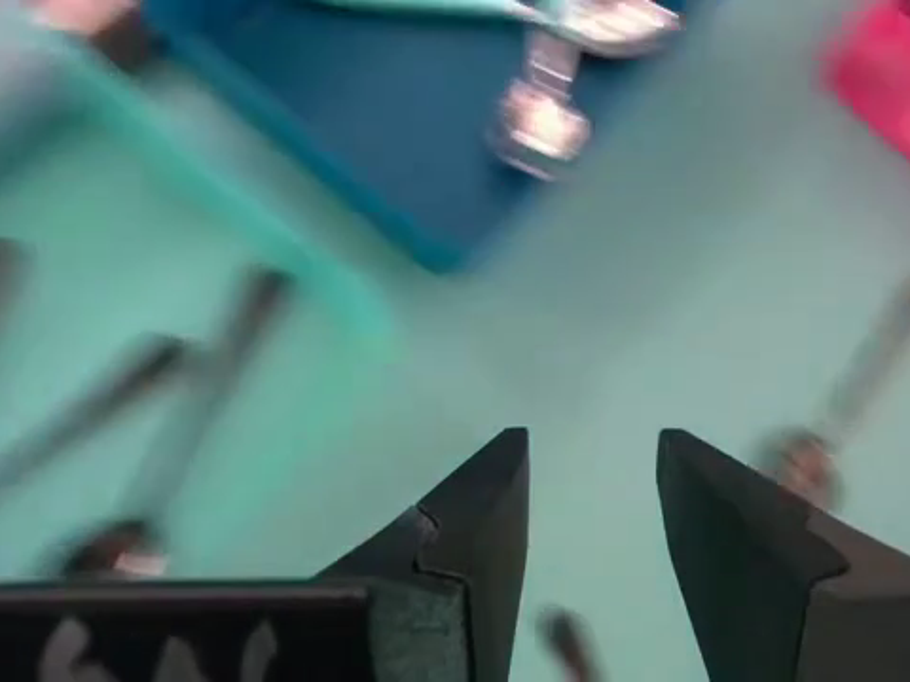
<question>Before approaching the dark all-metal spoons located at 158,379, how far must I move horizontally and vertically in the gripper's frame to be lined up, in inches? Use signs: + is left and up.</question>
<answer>+6.9, -1.9</answer>
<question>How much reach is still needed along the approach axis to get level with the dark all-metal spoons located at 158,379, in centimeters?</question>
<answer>14.6</answer>
